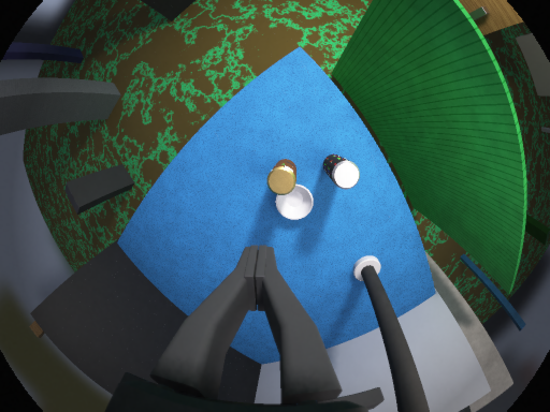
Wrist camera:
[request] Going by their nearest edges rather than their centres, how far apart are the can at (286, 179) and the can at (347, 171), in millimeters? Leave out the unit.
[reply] 65
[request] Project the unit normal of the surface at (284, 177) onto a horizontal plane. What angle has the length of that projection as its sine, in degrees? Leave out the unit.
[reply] 1
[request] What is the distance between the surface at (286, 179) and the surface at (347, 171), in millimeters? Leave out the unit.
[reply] 110
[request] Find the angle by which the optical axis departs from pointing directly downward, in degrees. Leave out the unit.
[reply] 21
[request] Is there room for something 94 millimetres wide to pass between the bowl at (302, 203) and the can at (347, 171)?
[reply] No.
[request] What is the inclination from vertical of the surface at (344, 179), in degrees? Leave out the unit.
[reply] 89
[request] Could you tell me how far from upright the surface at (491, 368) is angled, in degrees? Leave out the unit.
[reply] 0
